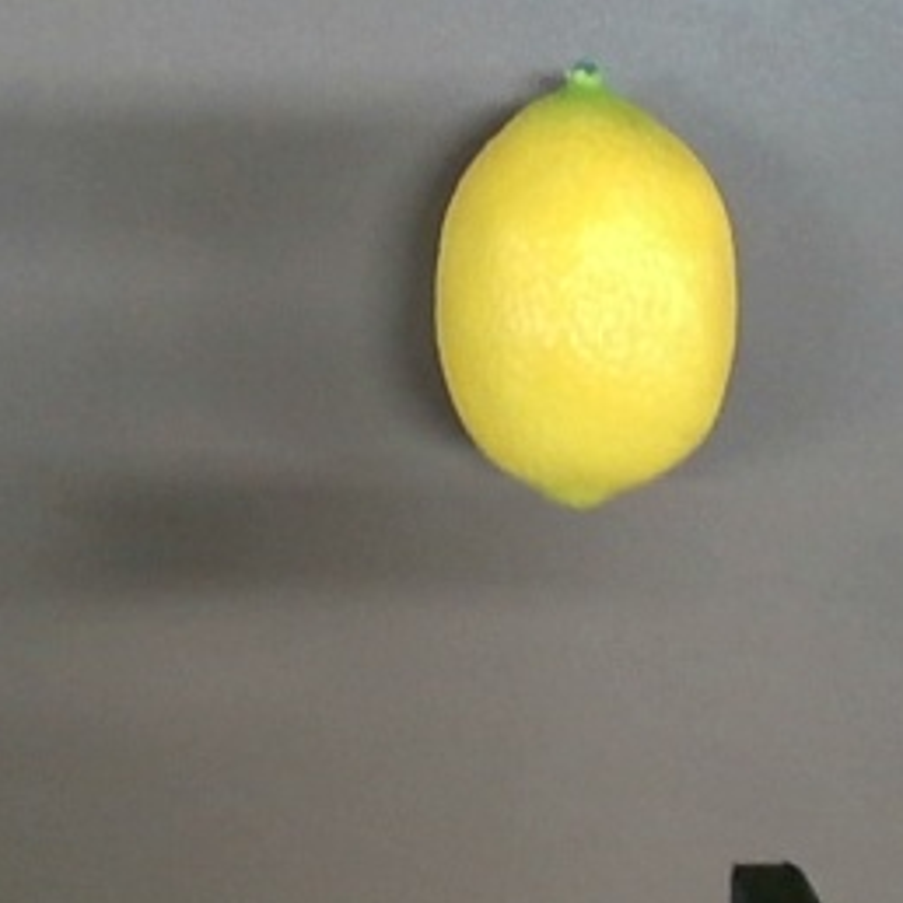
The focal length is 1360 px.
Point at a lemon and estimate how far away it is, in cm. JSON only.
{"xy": [582, 292], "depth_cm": 26.1}
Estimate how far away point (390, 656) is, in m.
0.35
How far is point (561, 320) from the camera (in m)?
0.26
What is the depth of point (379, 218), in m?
0.32
